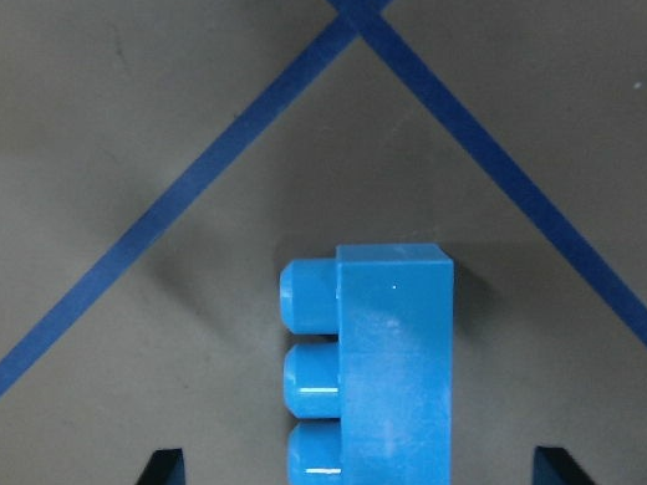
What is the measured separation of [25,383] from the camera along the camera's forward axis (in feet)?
0.721

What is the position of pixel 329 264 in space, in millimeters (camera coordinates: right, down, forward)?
(2, 7, 191)

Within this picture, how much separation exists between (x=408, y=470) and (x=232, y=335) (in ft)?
0.262

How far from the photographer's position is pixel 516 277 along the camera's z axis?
0.695 feet

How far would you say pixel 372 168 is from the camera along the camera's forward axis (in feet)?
0.671

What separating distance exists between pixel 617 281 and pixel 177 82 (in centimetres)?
17.4

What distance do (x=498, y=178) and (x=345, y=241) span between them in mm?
59

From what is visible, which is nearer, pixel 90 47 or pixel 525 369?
pixel 90 47

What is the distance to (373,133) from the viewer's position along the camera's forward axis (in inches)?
7.96

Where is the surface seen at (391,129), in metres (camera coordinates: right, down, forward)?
(0.024, -0.039, 0.202)

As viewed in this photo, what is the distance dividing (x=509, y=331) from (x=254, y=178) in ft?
0.362

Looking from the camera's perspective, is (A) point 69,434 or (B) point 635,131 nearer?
(B) point 635,131

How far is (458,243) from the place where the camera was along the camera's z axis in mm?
210

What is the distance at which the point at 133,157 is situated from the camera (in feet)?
0.668

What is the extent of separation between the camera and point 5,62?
7.78 inches

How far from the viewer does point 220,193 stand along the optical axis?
8.12 inches

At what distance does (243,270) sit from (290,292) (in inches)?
1.18

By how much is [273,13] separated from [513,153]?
9.6 centimetres

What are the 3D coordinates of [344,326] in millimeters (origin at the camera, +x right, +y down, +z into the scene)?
(6, 26, 175)

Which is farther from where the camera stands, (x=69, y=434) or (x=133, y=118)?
(x=69, y=434)

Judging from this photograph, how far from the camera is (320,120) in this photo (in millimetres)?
201
